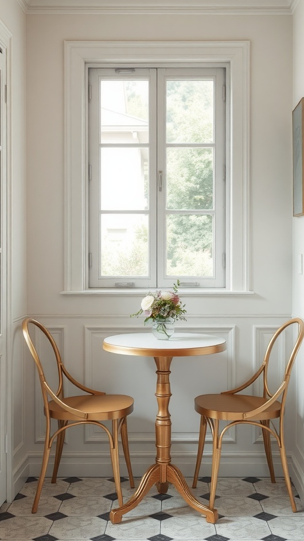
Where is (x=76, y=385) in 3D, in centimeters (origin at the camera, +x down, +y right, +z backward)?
(66, -44, -317)

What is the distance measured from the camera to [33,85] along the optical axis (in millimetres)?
3297

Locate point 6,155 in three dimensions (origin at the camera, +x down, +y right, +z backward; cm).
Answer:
(-61, -77, -291)

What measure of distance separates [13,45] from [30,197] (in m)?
0.84

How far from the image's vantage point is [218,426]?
3088 mm

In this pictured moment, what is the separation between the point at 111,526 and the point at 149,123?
2.29 meters

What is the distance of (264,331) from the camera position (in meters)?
3.29

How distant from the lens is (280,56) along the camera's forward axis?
3.27 metres

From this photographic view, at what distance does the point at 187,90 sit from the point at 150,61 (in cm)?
29

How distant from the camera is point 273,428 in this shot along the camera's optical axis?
3.31 meters

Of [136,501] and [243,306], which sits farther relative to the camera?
[243,306]

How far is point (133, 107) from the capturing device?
11.3ft

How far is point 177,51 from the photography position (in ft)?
10.8

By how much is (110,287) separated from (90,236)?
341 millimetres

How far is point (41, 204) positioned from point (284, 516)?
218cm

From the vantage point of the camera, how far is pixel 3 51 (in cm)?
286

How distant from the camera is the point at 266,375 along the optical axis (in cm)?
315

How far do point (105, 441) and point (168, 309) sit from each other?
3.31ft

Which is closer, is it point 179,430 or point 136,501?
point 136,501

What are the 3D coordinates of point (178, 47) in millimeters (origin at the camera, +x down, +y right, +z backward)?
(-1320, 155, -3277)
